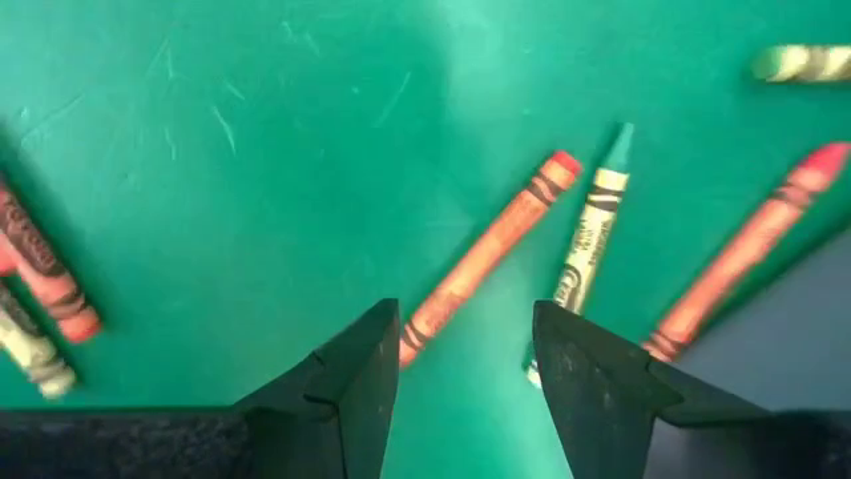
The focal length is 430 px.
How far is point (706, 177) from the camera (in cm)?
13.2
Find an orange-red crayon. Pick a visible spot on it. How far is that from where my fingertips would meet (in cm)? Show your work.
Where the fingertips would meet: at (469, 319), depth: about 11.0 cm
Orange-red crayon: at (811, 178), depth: about 12.8 cm
Ahead = object depth - fingertip depth = 12.8 - 11.0 = 1.8 cm
Right of the fingertips: about 10.4 cm
Down from the fingertips: about -3.8 cm
Total distance = sqrt(ahead^2 + right^2 + down^2) = sqrt(1.8^2 + 10.4^2 + (-3.8)^2) = 11.2 cm
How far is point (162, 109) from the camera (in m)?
0.110
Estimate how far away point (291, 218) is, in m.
0.125
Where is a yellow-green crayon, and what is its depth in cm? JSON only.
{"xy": [592, 232], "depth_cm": 13.2}
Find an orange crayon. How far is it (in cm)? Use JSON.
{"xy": [24, 250], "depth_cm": 11.4}
